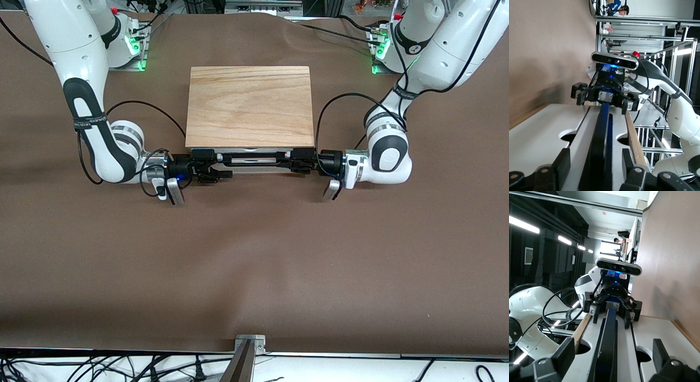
The gripper needs to line up with the handle at (x=609, y=342); what side-to-side move does that take? Use a full sentence. Compared with the fingertips, the handle at (x=609, y=342) sits off to the side by 0.2 inches left.
